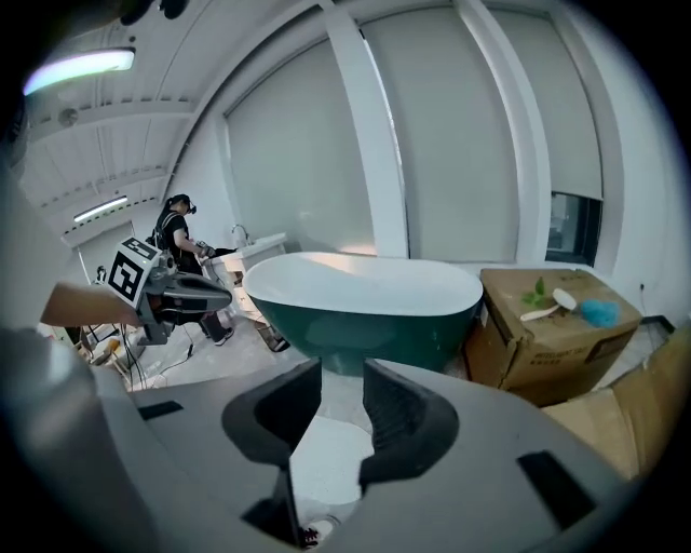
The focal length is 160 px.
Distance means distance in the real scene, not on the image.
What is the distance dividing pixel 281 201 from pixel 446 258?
1.481 metres

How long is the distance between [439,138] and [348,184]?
691 mm

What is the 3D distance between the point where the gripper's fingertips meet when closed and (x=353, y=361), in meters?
0.710

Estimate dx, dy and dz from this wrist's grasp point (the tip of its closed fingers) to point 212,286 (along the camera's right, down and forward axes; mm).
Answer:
(-223, -38, 134)

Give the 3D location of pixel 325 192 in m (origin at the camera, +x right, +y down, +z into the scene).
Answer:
(-0.144, -0.675, 1.202)

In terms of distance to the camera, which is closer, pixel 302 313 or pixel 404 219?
pixel 302 313

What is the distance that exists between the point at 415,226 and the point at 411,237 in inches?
3.16

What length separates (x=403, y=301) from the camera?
976 millimetres

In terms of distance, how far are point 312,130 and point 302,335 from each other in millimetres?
1439

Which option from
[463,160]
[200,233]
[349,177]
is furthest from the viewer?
[200,233]

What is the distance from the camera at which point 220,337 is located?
4.343 ft

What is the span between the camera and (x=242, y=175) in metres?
1.444

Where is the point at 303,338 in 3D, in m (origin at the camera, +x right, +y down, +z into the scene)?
(-0.185, 0.281, 0.721)

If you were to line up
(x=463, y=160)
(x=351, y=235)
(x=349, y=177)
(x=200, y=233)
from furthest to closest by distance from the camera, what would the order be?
(x=200, y=233)
(x=351, y=235)
(x=349, y=177)
(x=463, y=160)

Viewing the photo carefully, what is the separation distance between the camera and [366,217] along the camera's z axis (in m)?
1.169

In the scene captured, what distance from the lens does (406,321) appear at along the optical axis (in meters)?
0.497

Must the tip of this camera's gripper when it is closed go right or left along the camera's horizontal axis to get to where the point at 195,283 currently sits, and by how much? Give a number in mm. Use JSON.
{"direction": "left", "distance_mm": 242}

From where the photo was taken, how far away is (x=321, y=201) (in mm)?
1249

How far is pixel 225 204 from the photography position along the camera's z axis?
1529 mm

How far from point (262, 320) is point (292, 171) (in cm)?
130.1

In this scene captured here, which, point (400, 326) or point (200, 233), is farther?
point (200, 233)

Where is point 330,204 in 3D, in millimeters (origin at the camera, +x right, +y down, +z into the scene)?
(-102, -584, 1230)

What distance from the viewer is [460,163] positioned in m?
0.755

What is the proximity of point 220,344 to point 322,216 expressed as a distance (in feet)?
5.031

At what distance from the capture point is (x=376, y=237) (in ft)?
3.537

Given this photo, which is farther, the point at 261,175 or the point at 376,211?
the point at 261,175

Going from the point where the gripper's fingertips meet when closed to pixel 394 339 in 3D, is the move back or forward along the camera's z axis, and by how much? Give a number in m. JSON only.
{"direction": "forward", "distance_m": 0.458}
